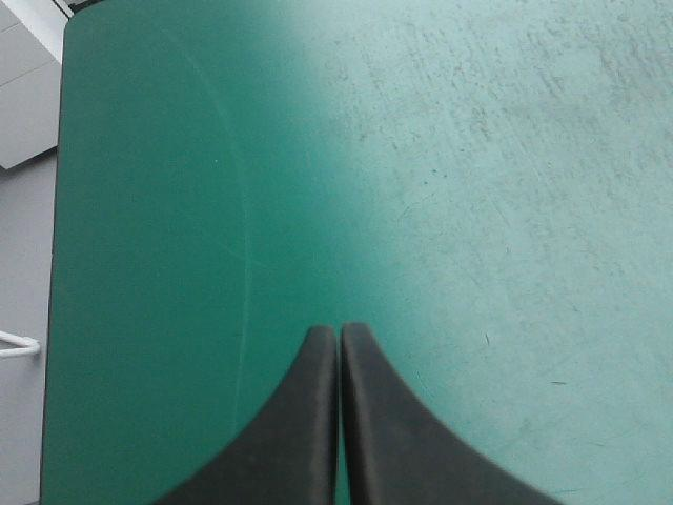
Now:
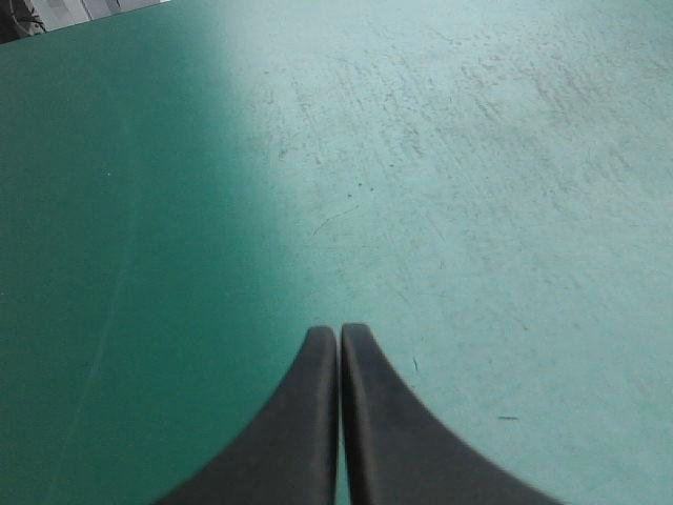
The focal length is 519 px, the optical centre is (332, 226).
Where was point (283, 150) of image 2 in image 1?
[363, 134]
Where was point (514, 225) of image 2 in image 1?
[571, 213]
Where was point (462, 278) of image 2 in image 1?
[524, 264]
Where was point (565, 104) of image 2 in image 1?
[627, 78]
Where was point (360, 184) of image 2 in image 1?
[434, 171]
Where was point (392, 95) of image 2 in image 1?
[460, 68]
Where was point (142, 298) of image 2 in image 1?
[267, 279]
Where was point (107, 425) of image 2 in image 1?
[262, 381]
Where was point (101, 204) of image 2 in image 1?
[216, 191]
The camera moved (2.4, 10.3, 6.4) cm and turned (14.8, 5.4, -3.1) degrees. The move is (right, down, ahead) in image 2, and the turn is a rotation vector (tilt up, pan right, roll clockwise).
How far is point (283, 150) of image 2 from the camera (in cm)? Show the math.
In image 1: (363, 134)
Lens distortion: small
With the camera's turn undone = (363, 134) rotated by (-14.8, -5.4, 3.1) degrees = (315, 270)
Disparity in y = 270 - 150 = 120 px
Pixels from centre = 270 - 226 = 44 px
Depth = (focal length * move down - pixels from centre * move ahead) / disparity = (519 * 10.3 - 44 * 6.4) / 120 = (5345.7 - 281.6) / 120 = 5064.1 / 120 = 42.2 cm
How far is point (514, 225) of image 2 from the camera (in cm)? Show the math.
In image 1: (571, 213)
Lens distortion: small
With the camera's turn undone = (571, 213) rotated by (-14.8, -5.4, 3.1) degrees = (517, 359)
Disparity in y = 359 - 225 = 134 px
Pixels from centre = 359 - 226 = 133 px
Depth = (focal length * move down - pixels from centre * move ahead) / disparity = (519 * 10.3 - 133 * 6.4) / 134 = (5345.7 - 851.2) / 134 = 4494.5 / 134 = 33.5 cm
